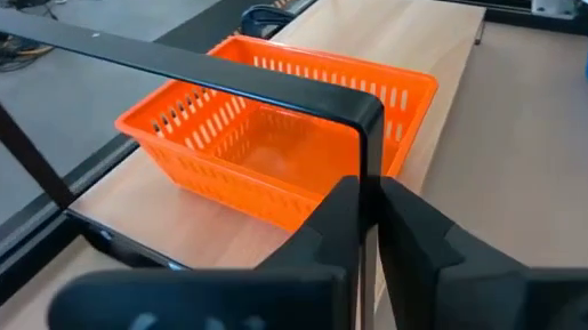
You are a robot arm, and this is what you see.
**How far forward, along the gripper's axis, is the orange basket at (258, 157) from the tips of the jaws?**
about 157 millimeters

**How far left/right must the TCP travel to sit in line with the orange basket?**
left 68 millimeters

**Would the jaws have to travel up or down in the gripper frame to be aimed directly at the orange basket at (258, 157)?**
down

